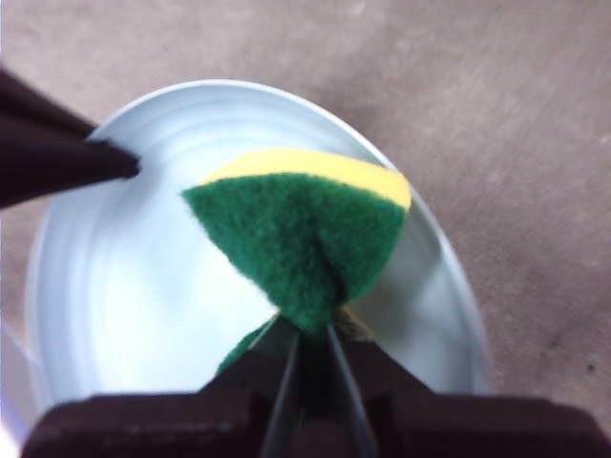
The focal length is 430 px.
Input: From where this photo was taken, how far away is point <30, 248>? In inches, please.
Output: Approx. 16.7 inches.
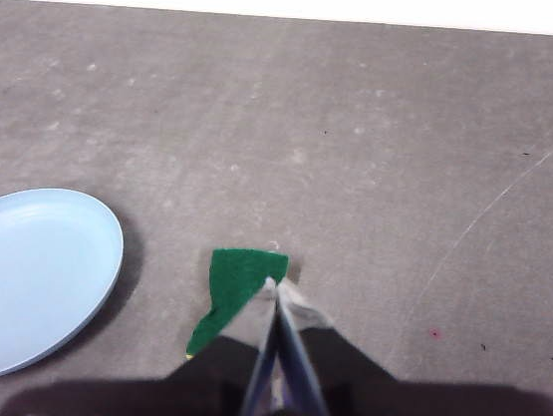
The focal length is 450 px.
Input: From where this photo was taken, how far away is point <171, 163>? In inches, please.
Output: Approx. 20.7 inches.
